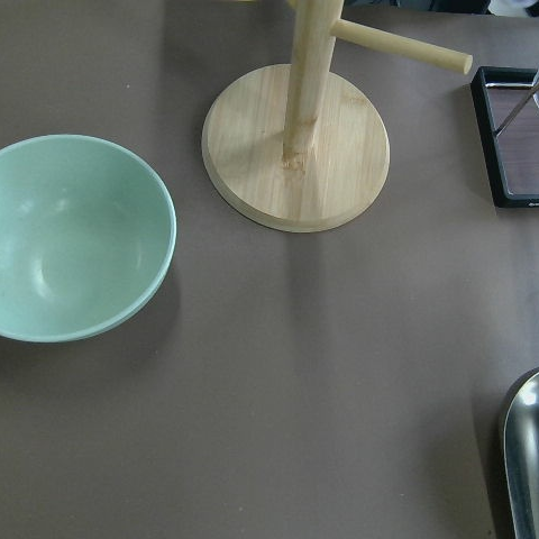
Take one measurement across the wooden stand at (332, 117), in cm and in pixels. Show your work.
Real size ~ 12.9 cm
Opposite edges: (263, 67), (389, 159)
Size in the image = sqrt((389 - 263)**2 + (159 - 67)**2) = 156 px
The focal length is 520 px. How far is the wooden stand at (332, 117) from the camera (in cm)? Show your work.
Distance from the camera = focal length * real size / size in the image = 520 * 12.9 / 156 = 43.0 cm
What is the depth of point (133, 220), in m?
0.352
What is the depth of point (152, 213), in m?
0.339
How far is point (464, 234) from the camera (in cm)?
42.0
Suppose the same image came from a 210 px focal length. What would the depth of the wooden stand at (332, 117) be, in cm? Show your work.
Distance from the camera = focal length * real size / size in the image = 210 * 12.9 / 156 = 17.4 cm
